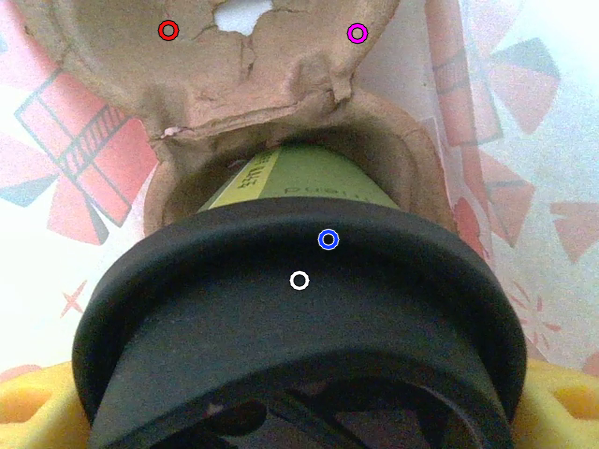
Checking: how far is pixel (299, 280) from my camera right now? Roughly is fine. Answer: Somewhere near 0.06 meters.
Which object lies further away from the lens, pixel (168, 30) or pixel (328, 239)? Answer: I think pixel (168, 30).
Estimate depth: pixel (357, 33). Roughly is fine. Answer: Around 0.12 meters.
